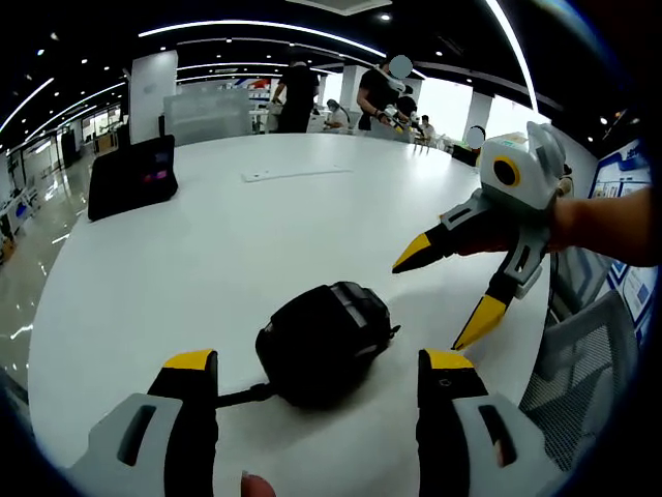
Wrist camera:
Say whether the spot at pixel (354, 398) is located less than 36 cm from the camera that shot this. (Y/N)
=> Y
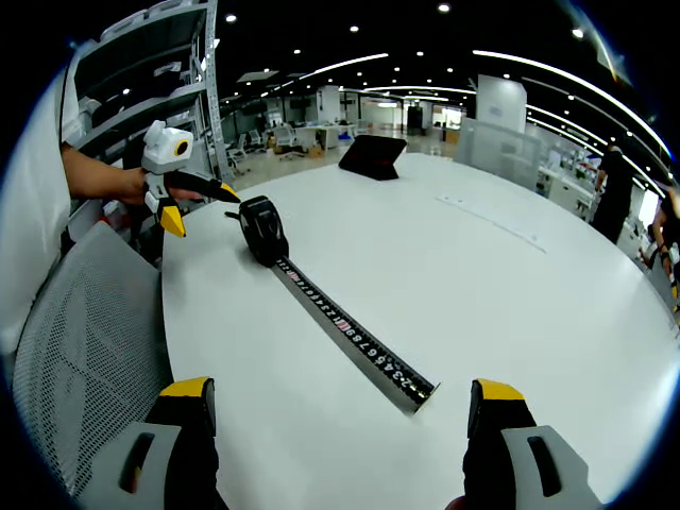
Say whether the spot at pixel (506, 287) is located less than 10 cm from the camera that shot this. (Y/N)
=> N
